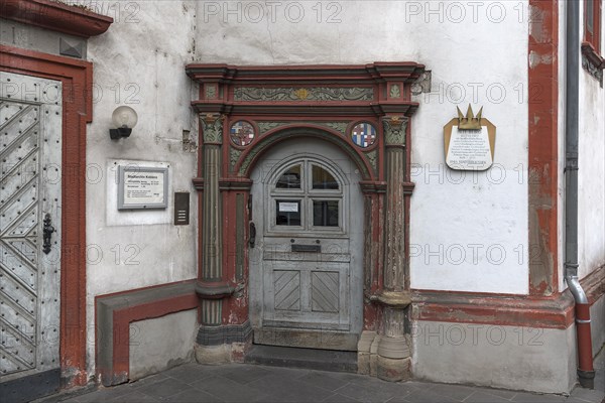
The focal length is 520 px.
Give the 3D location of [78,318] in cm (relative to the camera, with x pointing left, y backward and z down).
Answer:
(205, -477, 108)

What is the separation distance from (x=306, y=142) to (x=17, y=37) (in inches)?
114

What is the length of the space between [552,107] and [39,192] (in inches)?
186

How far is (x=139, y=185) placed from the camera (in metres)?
5.21

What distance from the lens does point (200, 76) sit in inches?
220

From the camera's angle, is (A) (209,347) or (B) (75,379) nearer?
(B) (75,379)

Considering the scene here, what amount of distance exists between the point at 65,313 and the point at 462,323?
373 cm

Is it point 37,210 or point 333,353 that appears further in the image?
point 333,353

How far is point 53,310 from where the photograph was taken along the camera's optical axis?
15.1ft

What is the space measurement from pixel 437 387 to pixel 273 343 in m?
1.84

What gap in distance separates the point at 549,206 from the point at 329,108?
2.36m

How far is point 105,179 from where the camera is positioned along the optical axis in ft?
16.2

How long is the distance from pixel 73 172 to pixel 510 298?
4279mm

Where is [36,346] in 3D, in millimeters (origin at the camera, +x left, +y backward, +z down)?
(2301, -4508, 1253)

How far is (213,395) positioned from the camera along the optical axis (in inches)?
190

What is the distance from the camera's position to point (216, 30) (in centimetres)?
574

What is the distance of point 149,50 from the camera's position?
5285mm

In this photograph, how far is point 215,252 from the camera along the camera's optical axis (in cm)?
570

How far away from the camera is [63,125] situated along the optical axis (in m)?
4.64

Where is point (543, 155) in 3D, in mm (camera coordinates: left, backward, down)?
(-2289, -4934, -435)

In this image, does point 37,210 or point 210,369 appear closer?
point 37,210
